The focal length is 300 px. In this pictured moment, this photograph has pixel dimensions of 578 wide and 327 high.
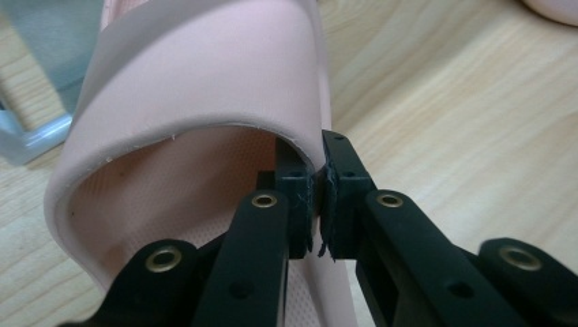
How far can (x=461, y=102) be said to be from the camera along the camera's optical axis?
189mm

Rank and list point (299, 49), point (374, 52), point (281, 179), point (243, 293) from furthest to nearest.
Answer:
1. point (374, 52)
2. point (299, 49)
3. point (281, 179)
4. point (243, 293)

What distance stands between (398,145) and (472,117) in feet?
0.18

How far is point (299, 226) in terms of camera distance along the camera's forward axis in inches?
3.40

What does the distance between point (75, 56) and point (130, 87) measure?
107mm

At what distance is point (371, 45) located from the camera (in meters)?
0.19

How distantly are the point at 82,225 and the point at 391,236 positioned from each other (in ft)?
0.34

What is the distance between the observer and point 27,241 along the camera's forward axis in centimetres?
14.0

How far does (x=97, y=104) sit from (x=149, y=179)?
61 millimetres

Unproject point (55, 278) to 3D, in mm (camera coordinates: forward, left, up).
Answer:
(137, 109, -54)

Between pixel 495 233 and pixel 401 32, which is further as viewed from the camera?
pixel 401 32

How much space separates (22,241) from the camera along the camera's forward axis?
0.457 feet

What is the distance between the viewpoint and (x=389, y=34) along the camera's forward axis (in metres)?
0.20

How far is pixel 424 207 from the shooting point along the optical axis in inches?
6.56

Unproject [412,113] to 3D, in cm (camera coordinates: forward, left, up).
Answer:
(18.2, -7.7, 3.0)

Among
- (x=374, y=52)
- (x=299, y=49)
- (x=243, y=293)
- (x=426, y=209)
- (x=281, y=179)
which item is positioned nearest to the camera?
(x=243, y=293)

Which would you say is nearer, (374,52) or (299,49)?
(299,49)

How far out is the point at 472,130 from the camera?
184 millimetres

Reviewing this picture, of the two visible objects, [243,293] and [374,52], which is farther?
[374,52]

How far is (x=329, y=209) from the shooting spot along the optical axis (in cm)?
8.9

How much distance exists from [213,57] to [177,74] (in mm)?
13

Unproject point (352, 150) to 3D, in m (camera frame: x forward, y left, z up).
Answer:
(0.100, -0.022, 0.004)

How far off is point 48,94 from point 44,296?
4.06 inches
